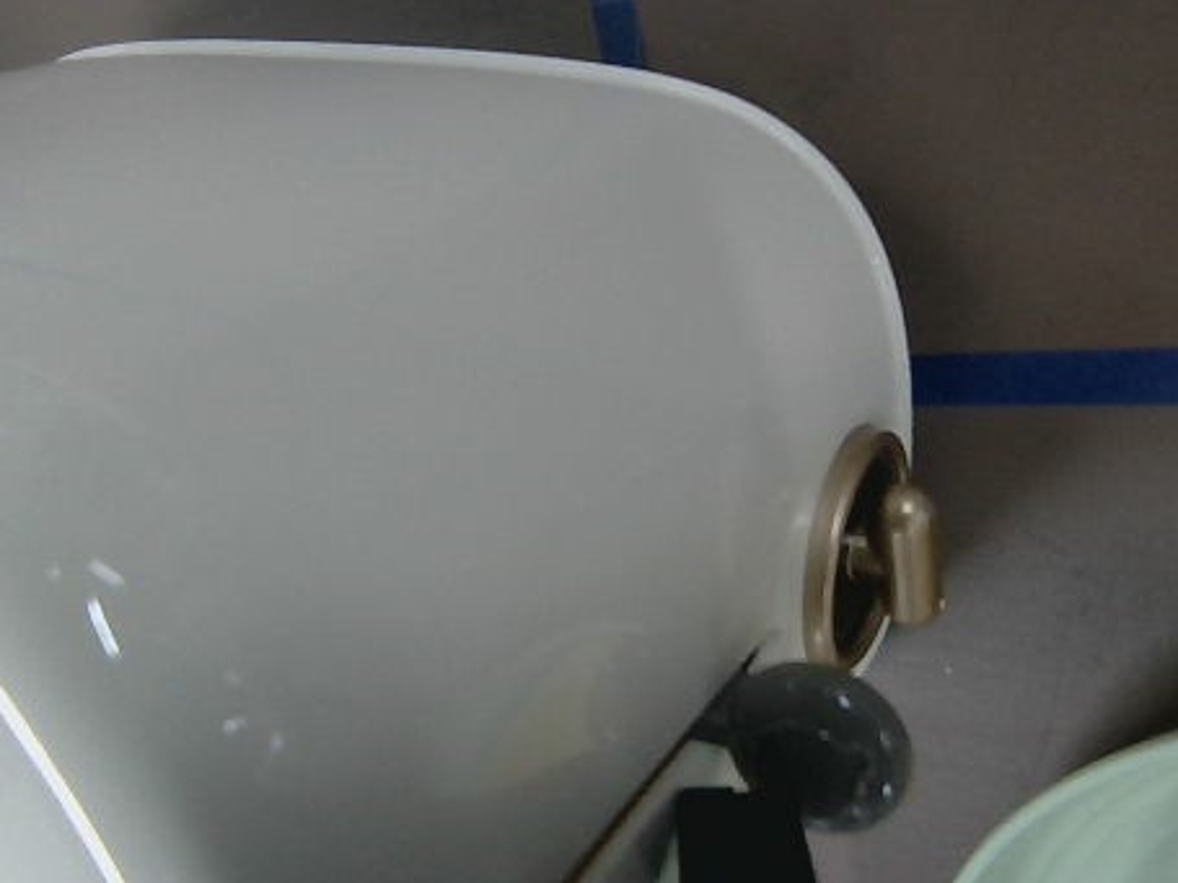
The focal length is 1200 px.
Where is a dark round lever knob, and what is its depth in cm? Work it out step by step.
Pixel: (819, 741)
Endpoints: (743, 678), (894, 808)
Apparent size = √((894 - 743)² + (808 - 678)²) = 199 px
Physical size ≈ 2.6 cm
Depth = focal length × physical size / apparent size = 1200 × 2.6 / 199 = 15.7 cm
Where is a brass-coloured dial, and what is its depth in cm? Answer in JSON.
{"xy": [881, 560], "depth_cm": 18.9}
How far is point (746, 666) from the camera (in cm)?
16.6
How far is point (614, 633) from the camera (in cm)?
14.1
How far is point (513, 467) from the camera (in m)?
0.135
